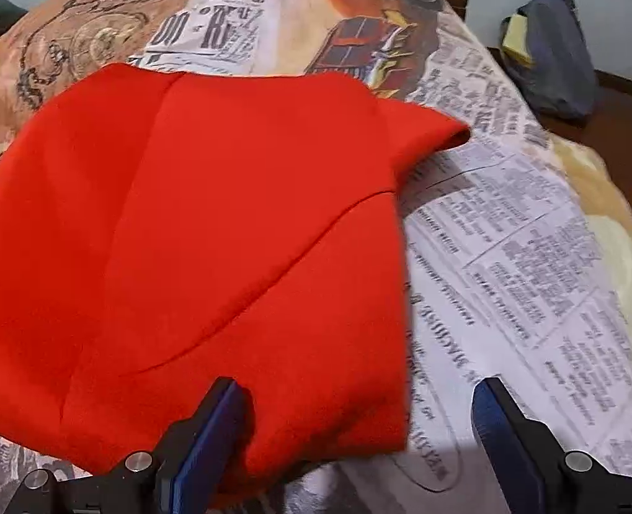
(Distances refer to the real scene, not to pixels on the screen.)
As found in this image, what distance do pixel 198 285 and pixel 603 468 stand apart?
134 millimetres

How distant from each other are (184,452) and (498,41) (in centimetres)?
147.1

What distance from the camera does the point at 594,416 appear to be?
0.349 ft

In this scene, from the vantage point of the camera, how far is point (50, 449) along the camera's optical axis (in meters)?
0.106

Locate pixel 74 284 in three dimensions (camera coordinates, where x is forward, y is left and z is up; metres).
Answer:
(0.137, 0.102, -0.009)

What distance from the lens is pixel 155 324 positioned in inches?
5.08

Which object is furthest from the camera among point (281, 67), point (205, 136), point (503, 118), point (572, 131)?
point (572, 131)

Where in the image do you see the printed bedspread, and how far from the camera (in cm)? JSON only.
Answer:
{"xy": [522, 262], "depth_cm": 15.2}

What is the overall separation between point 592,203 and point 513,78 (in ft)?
3.944

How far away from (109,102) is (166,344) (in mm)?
155

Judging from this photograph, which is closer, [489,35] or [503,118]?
[503,118]

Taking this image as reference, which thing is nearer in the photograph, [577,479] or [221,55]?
[577,479]

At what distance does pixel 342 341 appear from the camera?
0.116m

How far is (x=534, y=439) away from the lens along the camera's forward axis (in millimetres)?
71

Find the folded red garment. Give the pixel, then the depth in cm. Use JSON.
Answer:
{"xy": [169, 250], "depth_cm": 14.3}

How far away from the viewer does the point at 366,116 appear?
0.545ft

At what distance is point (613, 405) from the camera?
108 mm

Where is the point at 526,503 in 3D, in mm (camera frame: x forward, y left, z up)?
(61, -45, -53)

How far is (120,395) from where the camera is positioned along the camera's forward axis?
11.5 cm
